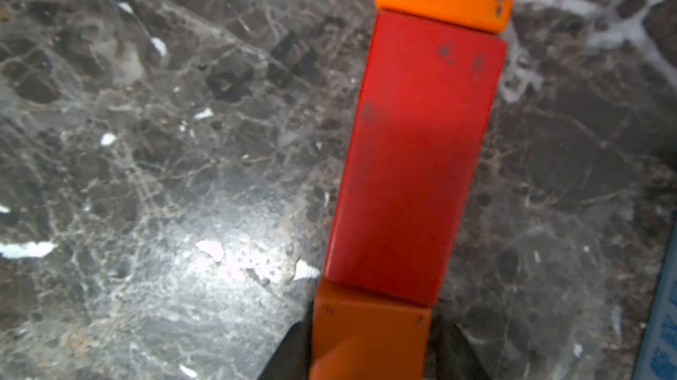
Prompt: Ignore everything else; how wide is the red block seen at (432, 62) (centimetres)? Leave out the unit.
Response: 2.9

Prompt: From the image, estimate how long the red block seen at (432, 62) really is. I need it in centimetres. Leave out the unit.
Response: 6.0

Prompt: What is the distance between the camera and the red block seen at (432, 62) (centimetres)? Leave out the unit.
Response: 7.0

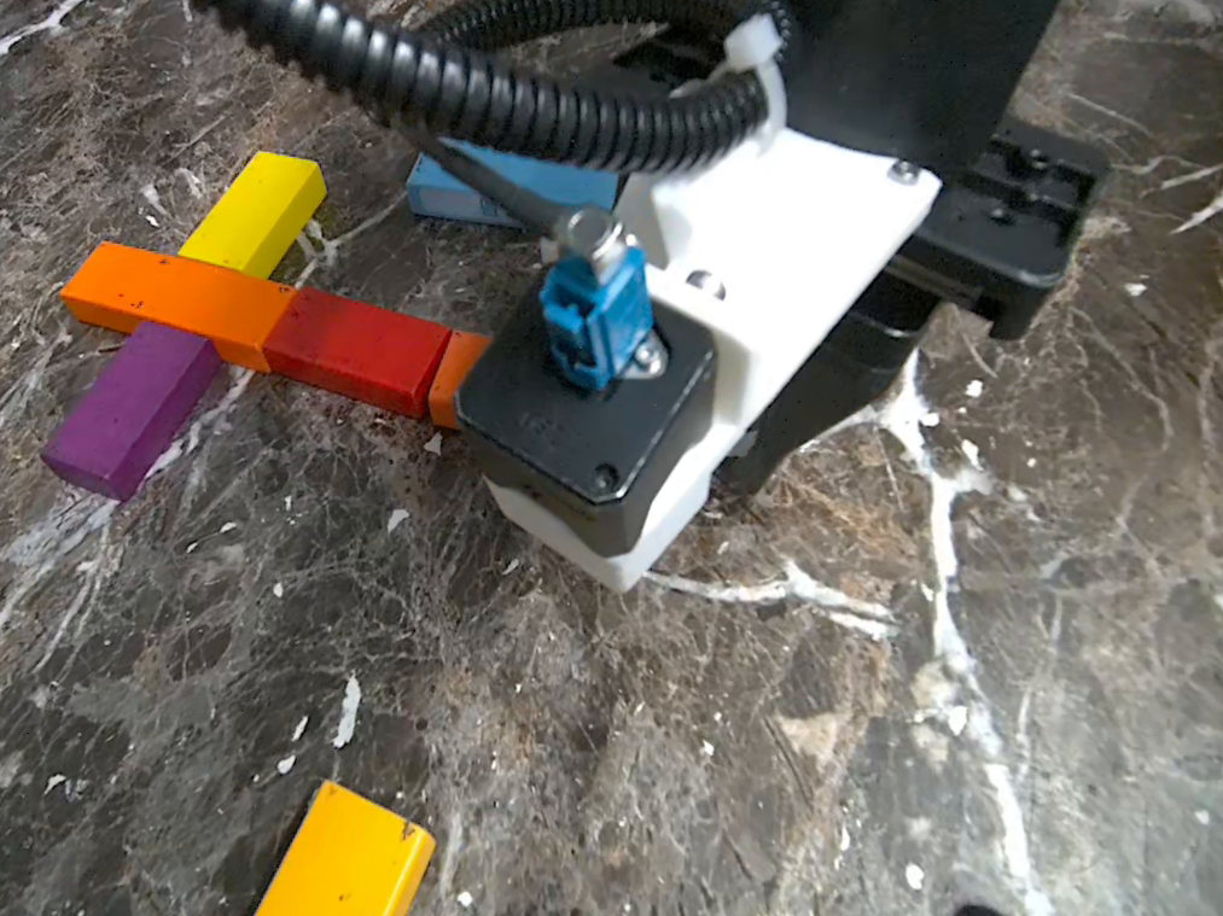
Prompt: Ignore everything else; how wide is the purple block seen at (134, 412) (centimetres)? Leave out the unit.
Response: 3.2

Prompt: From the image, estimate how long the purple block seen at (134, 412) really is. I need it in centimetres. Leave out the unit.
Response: 6.0

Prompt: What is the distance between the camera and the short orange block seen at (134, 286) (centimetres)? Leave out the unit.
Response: 30.1

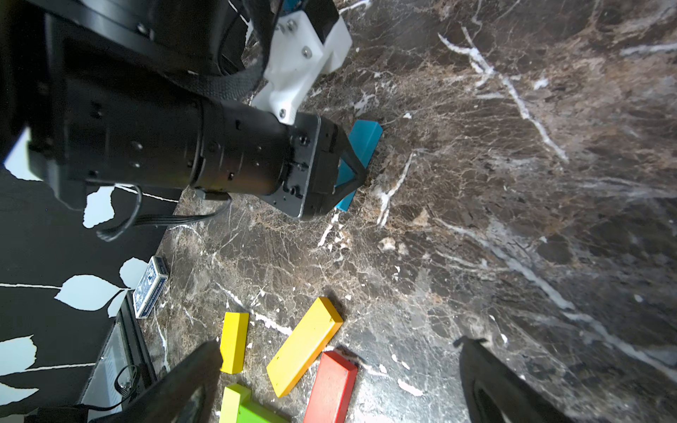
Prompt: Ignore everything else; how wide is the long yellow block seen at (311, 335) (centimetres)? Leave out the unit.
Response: 3.3

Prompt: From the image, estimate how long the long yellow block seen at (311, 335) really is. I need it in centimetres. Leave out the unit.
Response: 9.4

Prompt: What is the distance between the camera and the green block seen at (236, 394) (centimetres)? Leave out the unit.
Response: 25.1

